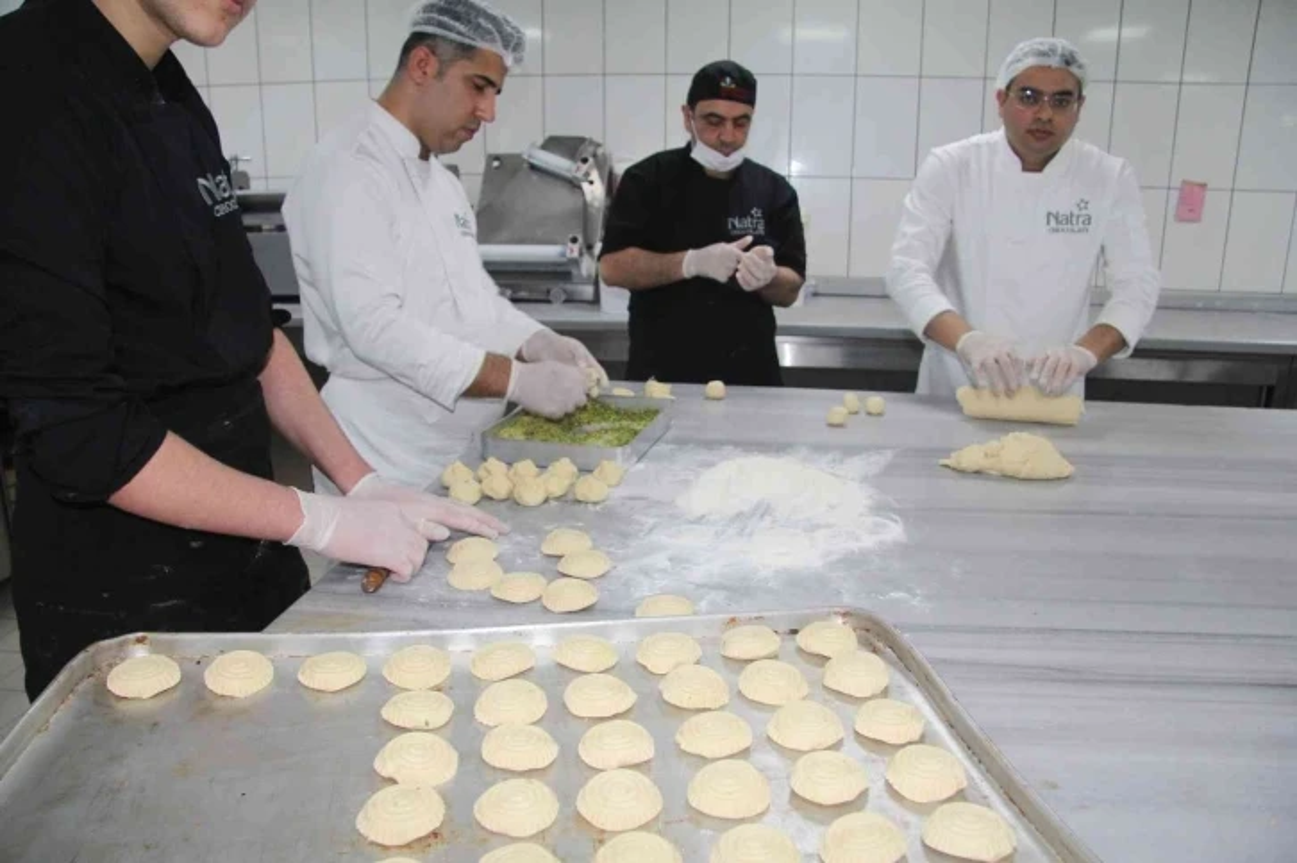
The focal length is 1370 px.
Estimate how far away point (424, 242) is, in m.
2.532
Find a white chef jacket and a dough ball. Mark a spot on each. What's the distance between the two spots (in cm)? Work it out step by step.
White chef jacket: at (395, 295), depth ≈ 236.3 cm
Dough ball: at (401, 815), depth ≈ 137.8 cm
Difference across the image ≈ 64.9 cm
Depth difference = 236.3 − 137.8 = 98.5 cm
Total distance = √(difference across the image² + depth difference²) = √(64.9² + 98.5²) = 118.0 cm
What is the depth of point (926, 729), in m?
1.501
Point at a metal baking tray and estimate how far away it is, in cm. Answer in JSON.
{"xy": [581, 451], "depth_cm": 221.2}
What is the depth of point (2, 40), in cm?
165.3
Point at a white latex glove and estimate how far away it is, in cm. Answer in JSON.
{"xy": [427, 506], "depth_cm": 191.8}
